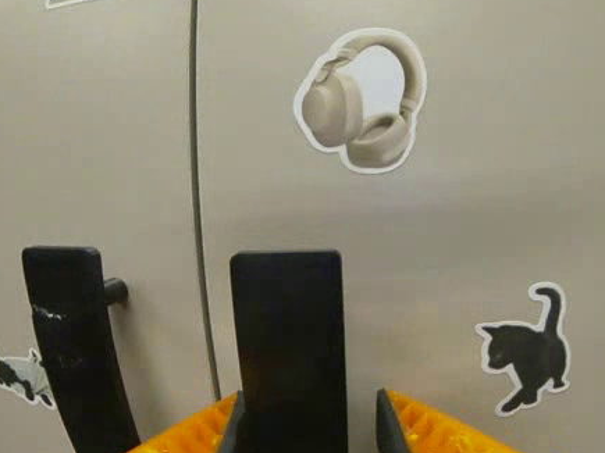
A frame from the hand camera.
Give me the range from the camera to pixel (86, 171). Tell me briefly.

Maybe 0.162m.

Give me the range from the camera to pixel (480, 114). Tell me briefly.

Maybe 0.145m.

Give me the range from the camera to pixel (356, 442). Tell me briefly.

Maybe 0.162m.

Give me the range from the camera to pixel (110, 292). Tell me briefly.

Maybe 0.154m.

